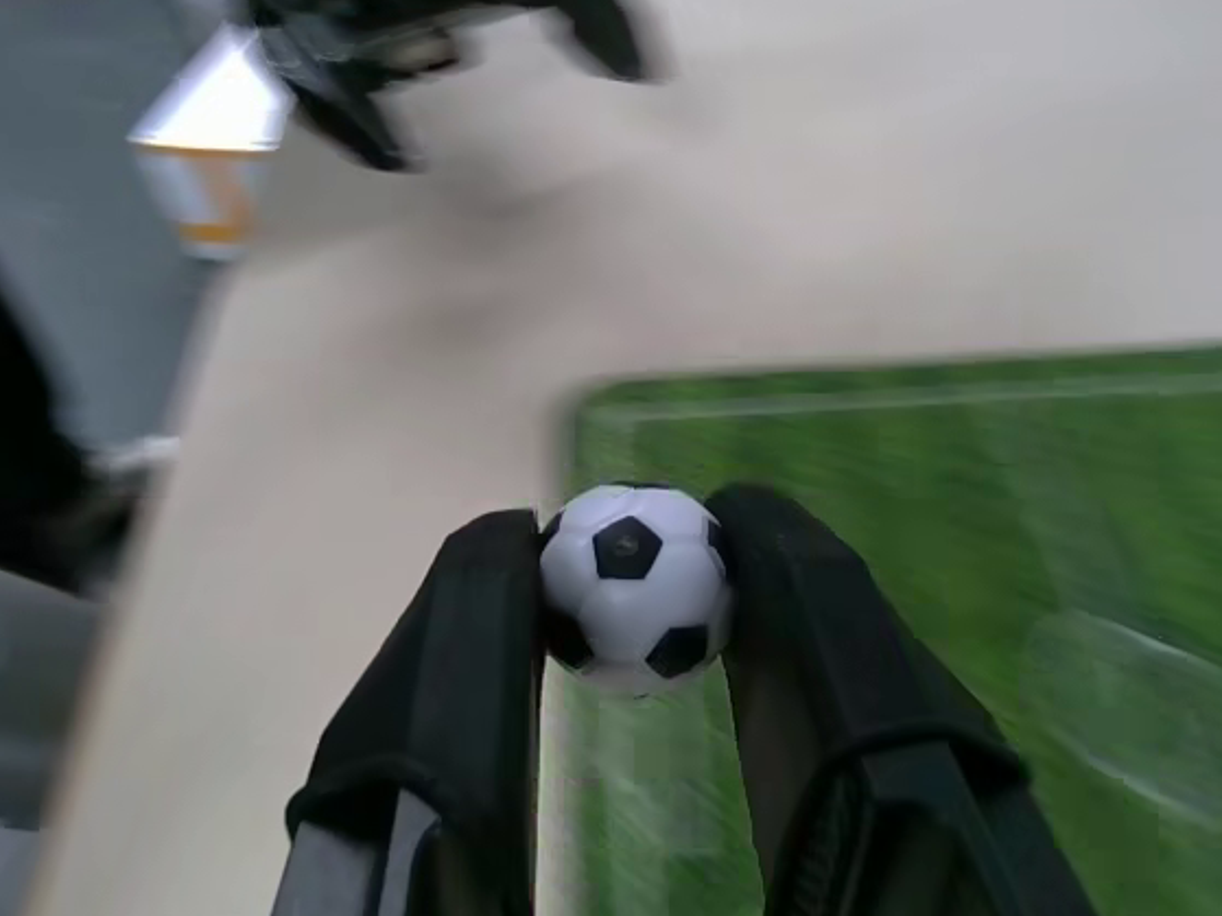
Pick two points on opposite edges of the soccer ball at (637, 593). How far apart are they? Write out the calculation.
True size ≈ 2.1 cm
Endpoints: (625, 485), (649, 693)
Apparent size = √((649 − 625)² + (693 − 485)²) = 209 px
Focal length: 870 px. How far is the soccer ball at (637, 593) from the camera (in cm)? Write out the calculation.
Distance = focal length × true size / apparent size = 870 × 2.1 / 209 = 8.7 cm
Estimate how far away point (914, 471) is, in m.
0.215
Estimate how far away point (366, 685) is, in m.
0.066
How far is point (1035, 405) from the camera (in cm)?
22.5
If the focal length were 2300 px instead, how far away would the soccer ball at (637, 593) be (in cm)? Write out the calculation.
Distance = focal length × true size / apparent size = 2300 × 2.1 / 209 = 23.1 cm
